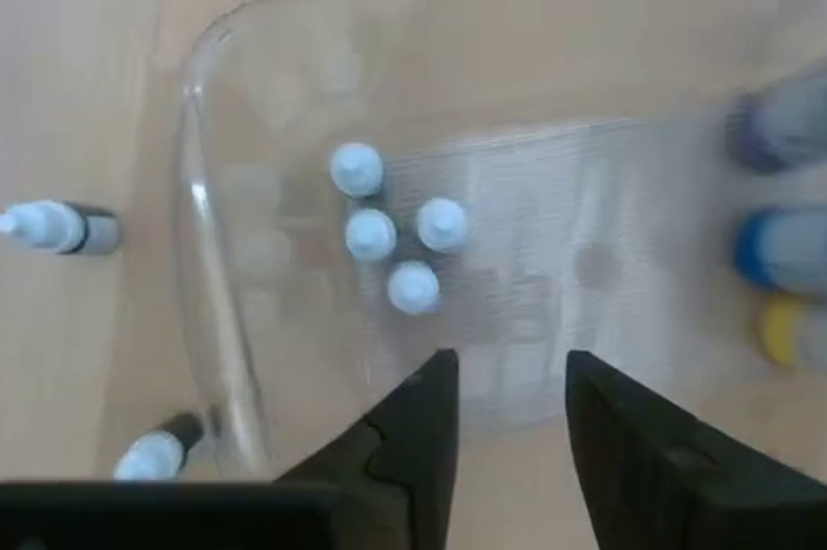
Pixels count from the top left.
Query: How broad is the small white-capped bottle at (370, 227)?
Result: approx. 17 mm
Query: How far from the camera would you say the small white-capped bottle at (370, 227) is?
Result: approx. 179 mm
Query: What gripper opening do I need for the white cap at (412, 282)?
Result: approx. 18 mm
